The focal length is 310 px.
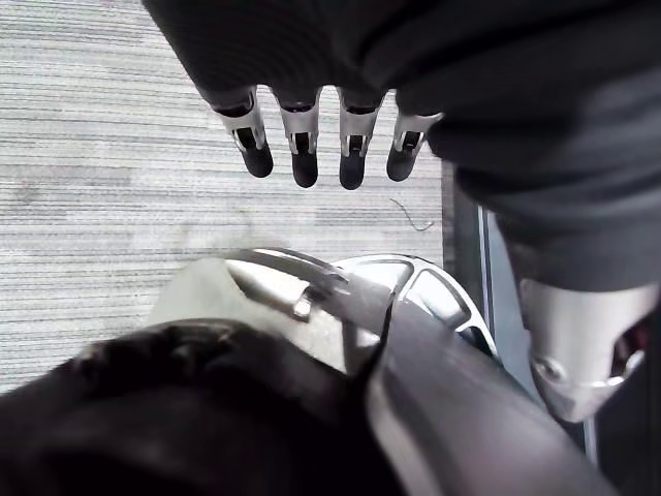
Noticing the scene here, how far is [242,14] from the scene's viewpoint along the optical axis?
64mm

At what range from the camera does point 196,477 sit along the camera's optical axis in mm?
73

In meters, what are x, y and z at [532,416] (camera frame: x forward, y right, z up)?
(0.104, 0.064, -0.053)

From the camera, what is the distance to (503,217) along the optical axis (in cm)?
7.4

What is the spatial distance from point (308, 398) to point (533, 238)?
68 millimetres

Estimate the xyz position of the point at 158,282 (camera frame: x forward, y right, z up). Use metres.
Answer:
(0.534, -0.309, -0.043)

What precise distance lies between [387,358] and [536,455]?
5.0 cm

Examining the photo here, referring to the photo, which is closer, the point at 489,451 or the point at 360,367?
the point at 489,451

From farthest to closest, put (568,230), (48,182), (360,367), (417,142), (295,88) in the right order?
(48,182) → (417,142) → (360,367) → (295,88) → (568,230)

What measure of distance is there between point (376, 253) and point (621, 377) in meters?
0.532

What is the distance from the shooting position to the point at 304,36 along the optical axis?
2.66 inches

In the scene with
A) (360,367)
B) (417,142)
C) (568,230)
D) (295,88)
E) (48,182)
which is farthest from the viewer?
(48,182)

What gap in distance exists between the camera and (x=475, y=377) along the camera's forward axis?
11.5cm

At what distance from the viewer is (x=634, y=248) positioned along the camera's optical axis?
0.063 m

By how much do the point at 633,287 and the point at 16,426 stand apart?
137 millimetres

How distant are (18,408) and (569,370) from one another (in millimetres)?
140

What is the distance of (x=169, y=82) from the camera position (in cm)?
55.3

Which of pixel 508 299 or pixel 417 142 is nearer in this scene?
pixel 417 142

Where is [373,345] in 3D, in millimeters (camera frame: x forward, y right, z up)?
(118, 12, -33)

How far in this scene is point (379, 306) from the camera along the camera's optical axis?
0.145 metres

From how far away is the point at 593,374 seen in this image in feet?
0.286

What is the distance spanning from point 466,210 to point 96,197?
2.107ft

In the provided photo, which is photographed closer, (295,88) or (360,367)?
(295,88)
